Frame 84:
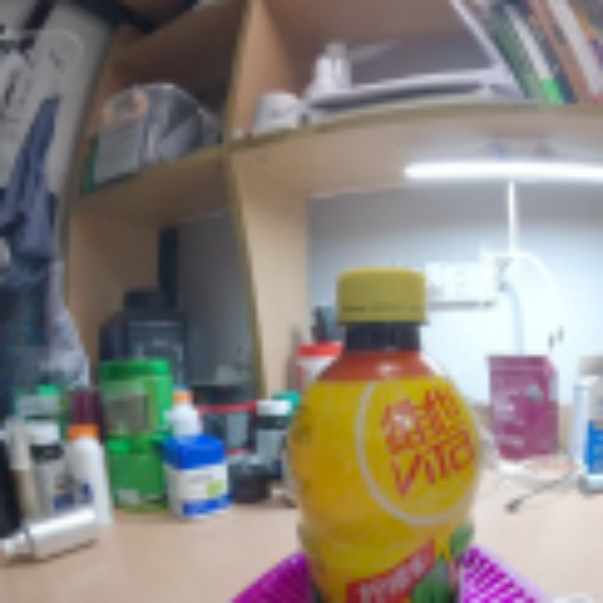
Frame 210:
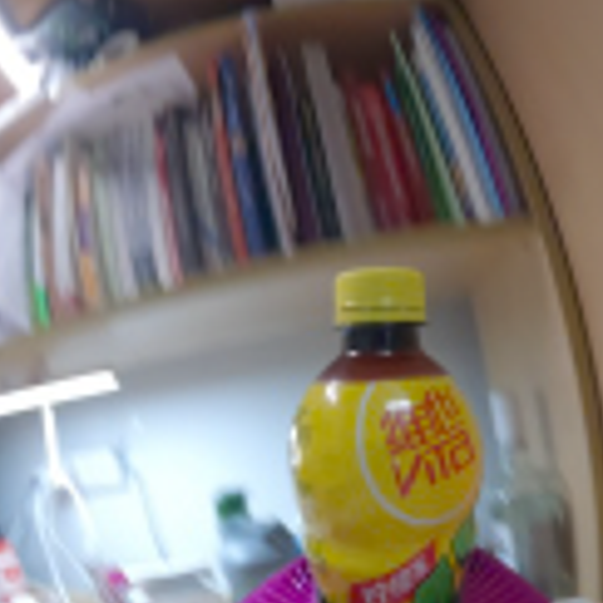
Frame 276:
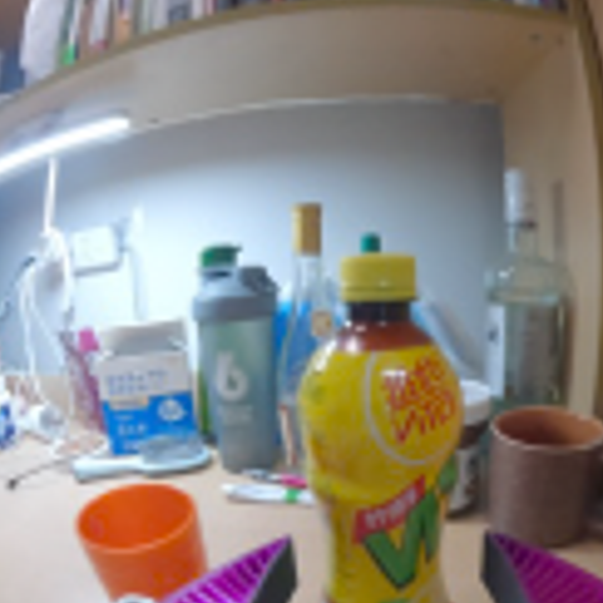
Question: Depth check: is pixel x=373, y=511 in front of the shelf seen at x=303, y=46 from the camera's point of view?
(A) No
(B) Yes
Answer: B

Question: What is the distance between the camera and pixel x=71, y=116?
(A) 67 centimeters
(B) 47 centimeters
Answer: B

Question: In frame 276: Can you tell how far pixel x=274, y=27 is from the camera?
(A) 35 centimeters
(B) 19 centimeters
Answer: A

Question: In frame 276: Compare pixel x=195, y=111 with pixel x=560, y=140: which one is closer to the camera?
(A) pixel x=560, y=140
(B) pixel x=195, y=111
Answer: A

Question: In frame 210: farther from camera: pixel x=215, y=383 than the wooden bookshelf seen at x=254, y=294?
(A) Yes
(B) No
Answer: A

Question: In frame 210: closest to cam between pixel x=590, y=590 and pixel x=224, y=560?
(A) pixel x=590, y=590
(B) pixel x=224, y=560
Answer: A

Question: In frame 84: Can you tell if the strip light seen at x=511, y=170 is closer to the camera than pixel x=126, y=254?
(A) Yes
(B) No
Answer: A

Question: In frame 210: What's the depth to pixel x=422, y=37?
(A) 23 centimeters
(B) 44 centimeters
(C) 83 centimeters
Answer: B

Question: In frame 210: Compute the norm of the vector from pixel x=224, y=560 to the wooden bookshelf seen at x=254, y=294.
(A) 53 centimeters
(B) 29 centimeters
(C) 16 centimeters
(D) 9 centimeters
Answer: B

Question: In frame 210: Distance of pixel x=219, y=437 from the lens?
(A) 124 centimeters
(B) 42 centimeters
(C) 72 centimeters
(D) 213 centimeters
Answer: C

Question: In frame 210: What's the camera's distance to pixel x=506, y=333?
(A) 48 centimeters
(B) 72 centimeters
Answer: A

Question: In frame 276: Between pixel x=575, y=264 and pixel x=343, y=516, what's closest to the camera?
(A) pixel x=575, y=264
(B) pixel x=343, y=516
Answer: B

